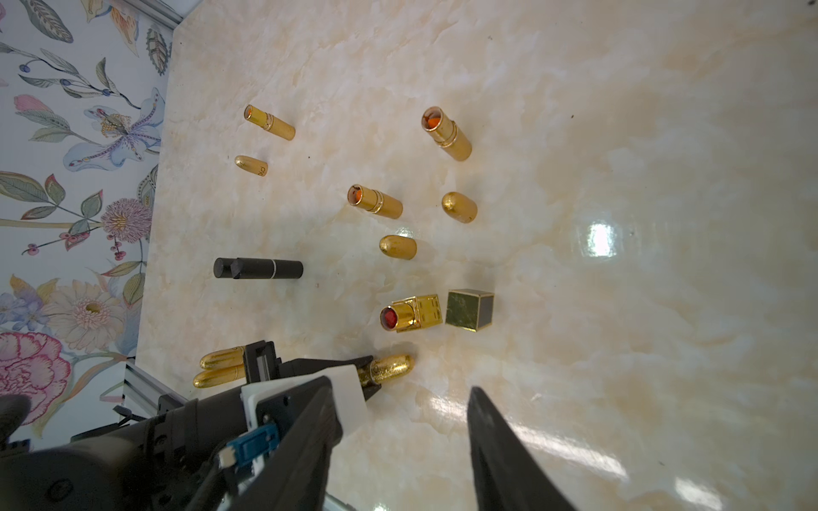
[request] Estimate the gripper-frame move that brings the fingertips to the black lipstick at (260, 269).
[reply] The gripper should go 14.6 centimetres to the left, 6.6 centimetres down and 19.1 centimetres forward.
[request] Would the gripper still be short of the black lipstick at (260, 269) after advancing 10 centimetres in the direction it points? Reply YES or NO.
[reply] YES
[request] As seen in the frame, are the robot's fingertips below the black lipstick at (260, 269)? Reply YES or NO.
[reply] YES.
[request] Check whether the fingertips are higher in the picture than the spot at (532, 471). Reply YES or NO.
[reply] YES.
